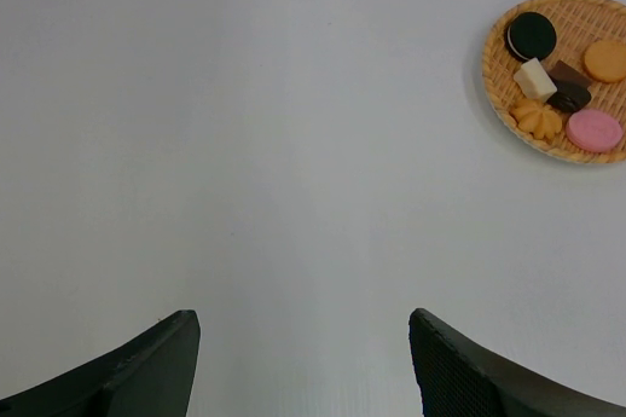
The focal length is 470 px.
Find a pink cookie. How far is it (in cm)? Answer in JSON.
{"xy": [593, 129], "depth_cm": 39.9}
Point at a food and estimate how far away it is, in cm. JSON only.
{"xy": [609, 59], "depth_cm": 42.2}
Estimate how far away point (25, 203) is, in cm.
41.2
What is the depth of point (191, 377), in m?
0.140
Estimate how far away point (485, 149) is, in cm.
41.9
